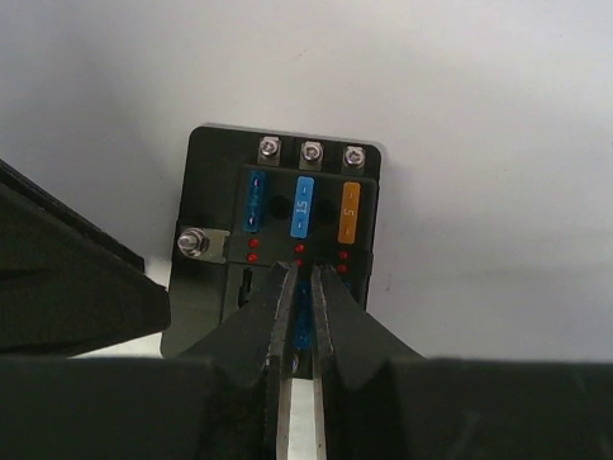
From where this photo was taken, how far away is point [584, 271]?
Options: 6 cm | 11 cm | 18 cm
18 cm
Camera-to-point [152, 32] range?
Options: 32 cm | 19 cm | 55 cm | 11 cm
19 cm
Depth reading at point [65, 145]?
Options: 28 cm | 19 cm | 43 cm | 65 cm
19 cm
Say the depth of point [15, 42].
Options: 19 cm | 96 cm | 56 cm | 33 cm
19 cm
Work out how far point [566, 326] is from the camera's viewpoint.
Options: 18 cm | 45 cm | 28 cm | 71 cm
18 cm
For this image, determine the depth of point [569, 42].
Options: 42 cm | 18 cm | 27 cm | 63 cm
18 cm
